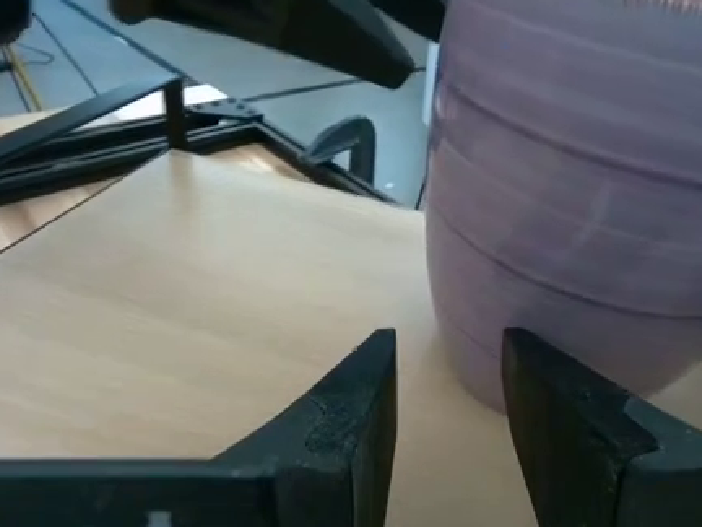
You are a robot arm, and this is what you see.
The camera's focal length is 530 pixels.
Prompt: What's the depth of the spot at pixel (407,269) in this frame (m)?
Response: The camera is 0.183 meters from the spot at pixel (407,269).

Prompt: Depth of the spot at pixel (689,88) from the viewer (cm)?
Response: It's about 6.8 centimeters away.

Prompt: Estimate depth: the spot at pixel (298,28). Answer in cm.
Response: Around 14.0 centimeters.

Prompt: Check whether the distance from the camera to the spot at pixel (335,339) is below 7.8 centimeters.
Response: no

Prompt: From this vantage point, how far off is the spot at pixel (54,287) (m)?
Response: 0.167 meters or so.

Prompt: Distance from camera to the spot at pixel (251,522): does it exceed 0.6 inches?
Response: yes

